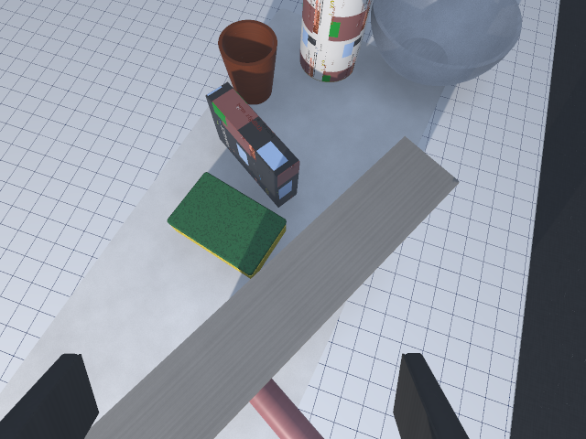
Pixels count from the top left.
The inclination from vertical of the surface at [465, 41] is 46°.
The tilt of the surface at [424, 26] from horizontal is 39°.
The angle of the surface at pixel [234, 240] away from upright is 90°.
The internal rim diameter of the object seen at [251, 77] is 4.9 centimeters.
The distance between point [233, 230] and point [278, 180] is 6.2 centimeters.
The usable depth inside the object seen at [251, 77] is 5.9 centimeters.
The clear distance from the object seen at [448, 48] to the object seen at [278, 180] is 15.1 centimeters.
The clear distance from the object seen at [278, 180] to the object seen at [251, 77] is 2.4 centimeters.
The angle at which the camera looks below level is 71°.
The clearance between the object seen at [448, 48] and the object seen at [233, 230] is 19.3 centimeters.
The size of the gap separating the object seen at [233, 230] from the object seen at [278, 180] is 1.4 centimeters.
